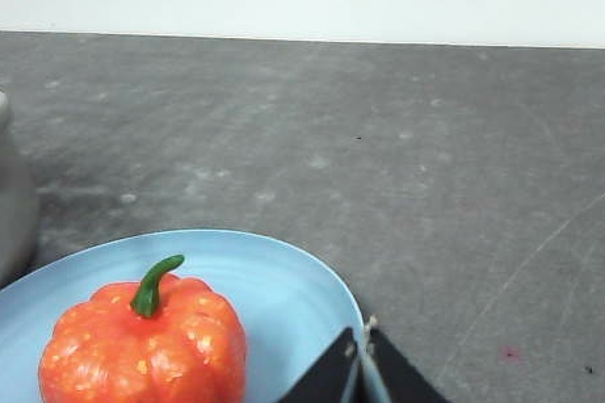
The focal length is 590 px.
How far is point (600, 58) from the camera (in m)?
0.66
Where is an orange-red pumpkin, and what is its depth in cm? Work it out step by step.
Location: (142, 365)
Edges: (40, 364), (244, 364)
Apparent size = 244 - 40 = 204 px
Physical size ~ 7.7 cm
Distance from the camera = focal length * physical size / apparent size = 590 * 7.7 / 204 = 22.3 cm
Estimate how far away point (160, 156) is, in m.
0.49
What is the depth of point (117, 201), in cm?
43.3
